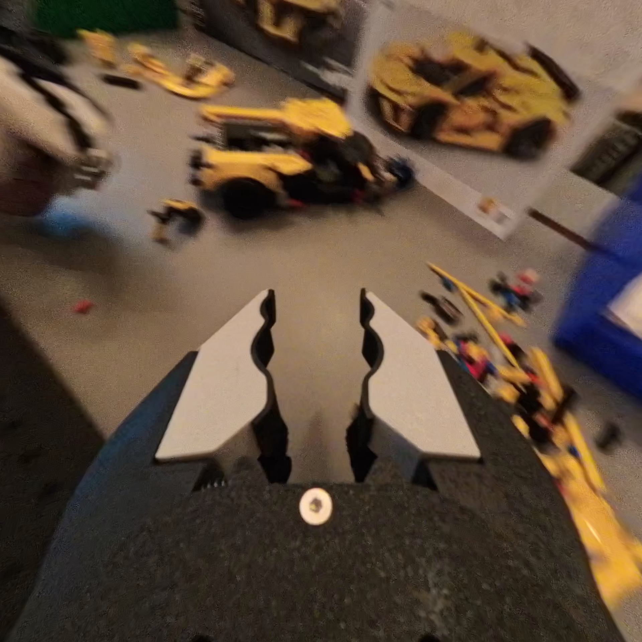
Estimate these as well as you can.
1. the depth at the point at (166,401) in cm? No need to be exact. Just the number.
8
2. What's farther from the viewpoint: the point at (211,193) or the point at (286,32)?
point at (286,32)
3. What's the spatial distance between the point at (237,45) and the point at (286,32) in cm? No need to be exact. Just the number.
12
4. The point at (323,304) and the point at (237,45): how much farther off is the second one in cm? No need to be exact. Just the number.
25
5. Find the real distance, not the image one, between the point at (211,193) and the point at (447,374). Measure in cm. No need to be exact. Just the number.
31
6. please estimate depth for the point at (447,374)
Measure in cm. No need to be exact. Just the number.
8
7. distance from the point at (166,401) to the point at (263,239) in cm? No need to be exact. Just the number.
23
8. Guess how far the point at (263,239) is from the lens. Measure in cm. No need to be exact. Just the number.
27
